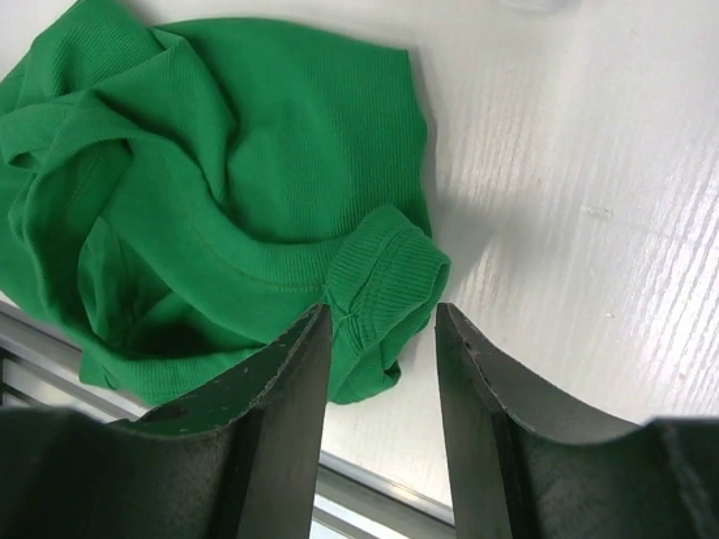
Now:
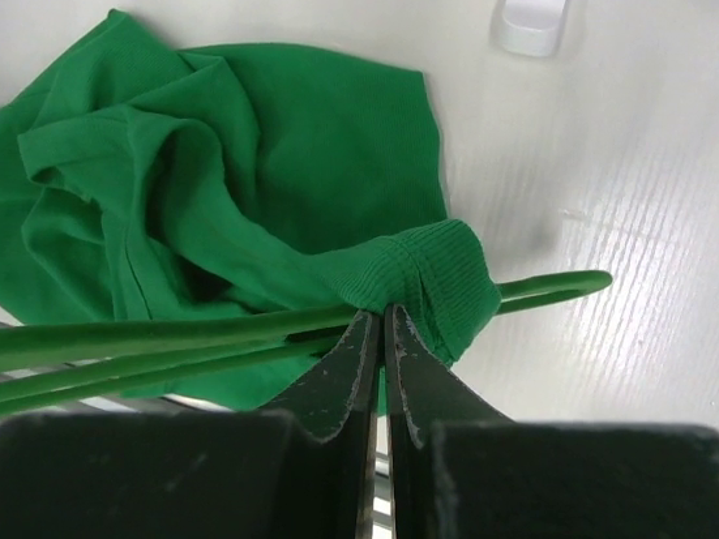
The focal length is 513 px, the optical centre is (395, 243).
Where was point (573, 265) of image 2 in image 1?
[597, 275]
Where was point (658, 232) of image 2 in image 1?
[710, 238]
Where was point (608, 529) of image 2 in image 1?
on the gripper
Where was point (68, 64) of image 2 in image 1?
[37, 46]
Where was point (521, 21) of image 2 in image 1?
out of view
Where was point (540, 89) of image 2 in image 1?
[556, 53]
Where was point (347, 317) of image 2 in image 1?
moved
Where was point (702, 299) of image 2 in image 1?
out of view
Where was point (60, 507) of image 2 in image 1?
on the gripper
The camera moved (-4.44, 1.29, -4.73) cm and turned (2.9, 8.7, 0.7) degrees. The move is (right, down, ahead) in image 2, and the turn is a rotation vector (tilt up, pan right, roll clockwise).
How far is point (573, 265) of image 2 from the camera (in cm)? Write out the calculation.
In image 1: (597, 275)
Lens distortion: small
With the camera's turn undone = (597, 275) rotated by (-2.9, -8.7, -0.7) degrees = (513, 297)
Disparity in x = 513 - 573 = -60 px
Pixels from centre = 513 - 395 = 118 px
Depth = (focal length * move right - pixels from centre * move ahead) / disparity = (513 * (-4.44) - 118 * (-4.73)) / (-60) = (-2277.72 - (-558.14)) / (-60) = -1719.58 / (-60) = 28.7 cm
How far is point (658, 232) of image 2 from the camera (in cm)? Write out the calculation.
In image 1: (710, 238)
Lens distortion: small
With the camera's turn undone = (710, 238) rotated by (-2.9, -8.7, -0.7) degrees = (611, 260)
Disparity in x = 611 - 658 = -47 px
Pixels from centre = 611 - 395 = 216 px
Depth = (focal length * move right - pixels from centre * move ahead) / disparity = (513 * (-4.44) - 216 * (-4.73)) / (-47) = (-2277.72 - (-1021.68)) / (-47) = -1256.04 / (-47) = 26.7 cm
